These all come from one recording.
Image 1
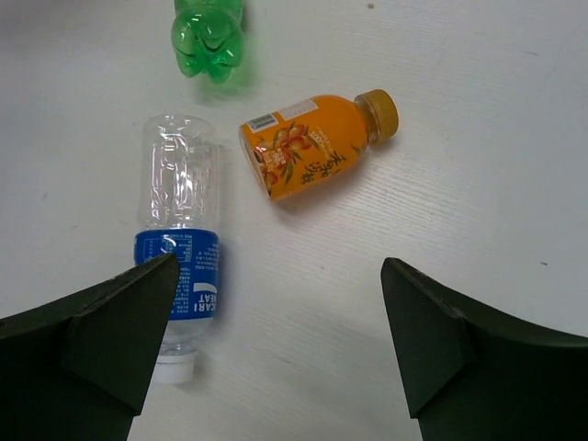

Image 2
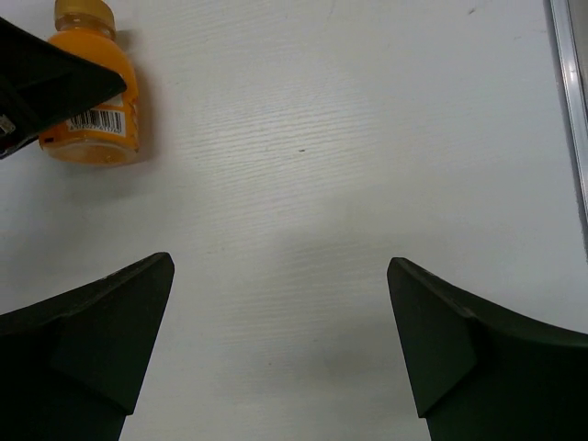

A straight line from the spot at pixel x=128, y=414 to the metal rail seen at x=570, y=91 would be 33.6 cm long.
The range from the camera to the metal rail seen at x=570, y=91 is 26.2 cm.
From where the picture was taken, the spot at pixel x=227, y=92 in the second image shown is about 29.4 cm away.
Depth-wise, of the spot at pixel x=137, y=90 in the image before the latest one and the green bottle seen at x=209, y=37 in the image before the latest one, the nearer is the green bottle seen at x=209, y=37 in the image before the latest one.
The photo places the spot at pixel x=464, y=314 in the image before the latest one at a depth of 8.6 cm.
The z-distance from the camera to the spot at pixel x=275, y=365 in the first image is 29.5 cm.
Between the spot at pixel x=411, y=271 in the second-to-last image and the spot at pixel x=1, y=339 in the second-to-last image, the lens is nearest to the spot at pixel x=1, y=339 in the second-to-last image.
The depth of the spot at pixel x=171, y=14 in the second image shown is 30.0 cm.
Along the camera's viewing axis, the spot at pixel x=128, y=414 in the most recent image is 11.5 cm out.
